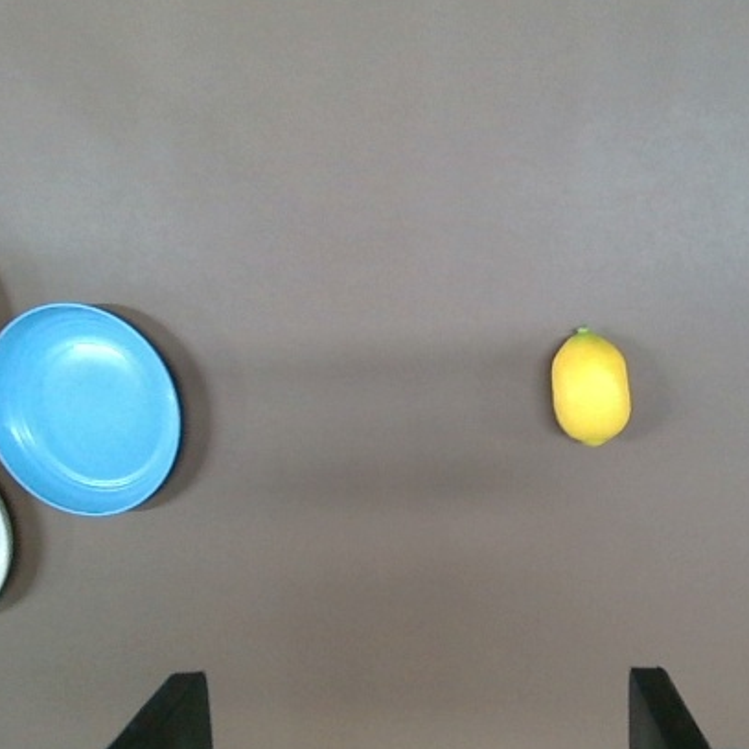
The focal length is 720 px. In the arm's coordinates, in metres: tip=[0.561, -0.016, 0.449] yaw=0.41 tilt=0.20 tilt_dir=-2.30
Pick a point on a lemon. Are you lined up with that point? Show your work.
Lemon: pixel (593, 394)
Spot straight below the gripper: (544, 387)
Error right in the image ≈ 0.040 m
Error up in the image ≈ 0.003 m
Image right, in the arm's axes = (cos(yaw), sin(yaw)) = (cos(0.41), sin(0.41)) = (0.917, 0.399)
Image up, in the arm's axes = (-sin(yaw), cos(yaw)) = (-0.399, 0.917)
Move = error right × image right + error up × image up = 0.040 × (0.917, 0.399) + 0.003 × (-0.399, 0.917) = (0.035, 0.019) m
Goal = tip + move = (0.561, -0.016) + (0.035, 0.019) = (0.596, 0.003) m
Length of the move = √(0.035² + 0.019²) = 0.040 m
Lined up (within 0.02 m)? 0.040 ≥ 0.02, so no
